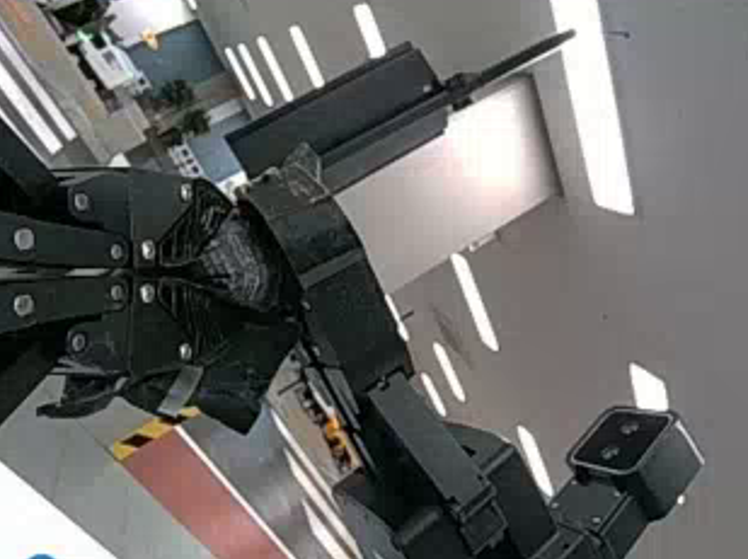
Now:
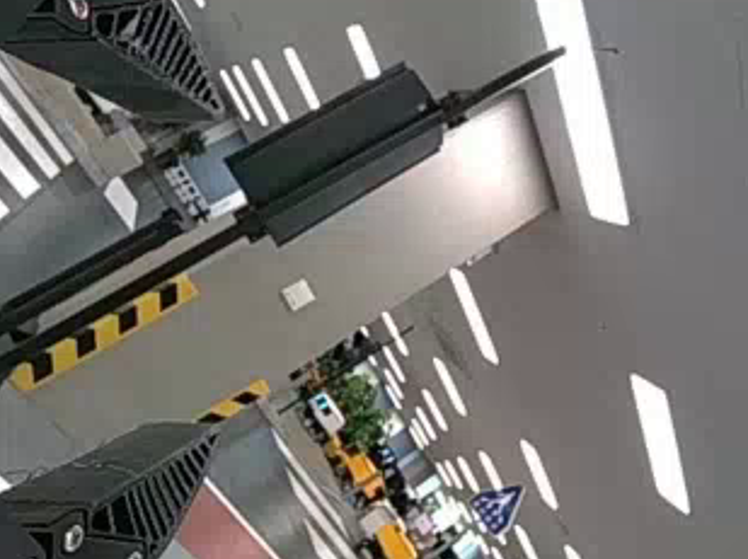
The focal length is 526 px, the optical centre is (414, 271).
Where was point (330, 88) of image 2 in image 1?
[335, 67]
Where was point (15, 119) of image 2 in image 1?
[17, 92]
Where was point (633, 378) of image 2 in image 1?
[632, 368]
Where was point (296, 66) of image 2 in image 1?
[302, 45]
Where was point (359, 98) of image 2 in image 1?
[364, 76]
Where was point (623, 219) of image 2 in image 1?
[628, 208]
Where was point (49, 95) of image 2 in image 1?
[51, 69]
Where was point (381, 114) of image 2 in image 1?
[385, 94]
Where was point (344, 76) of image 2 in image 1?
[350, 55]
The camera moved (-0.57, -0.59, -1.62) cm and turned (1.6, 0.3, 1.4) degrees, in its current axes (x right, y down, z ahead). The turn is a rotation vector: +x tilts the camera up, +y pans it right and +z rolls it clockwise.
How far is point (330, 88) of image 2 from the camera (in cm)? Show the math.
In image 1: (335, 67)
Lens distortion: small
Corrected for the turn = (335, 67) rotated by (-1.6, -0.3, -1.4) degrees = (328, 86)
Disparity in x = 328 − 330 = -2 px, too small to triangulate
Depth ≈ 567.6 cm
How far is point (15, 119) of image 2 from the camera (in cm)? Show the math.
In image 1: (17, 92)
Lens distortion: small
Corrected for the turn = (17, 92) rotated by (-1.6, -0.3, -1.4) degrees = (12, 117)
Disparity in x = 12 − 15 = -3 px, too small to triangulate
Depth ≈ 439.6 cm
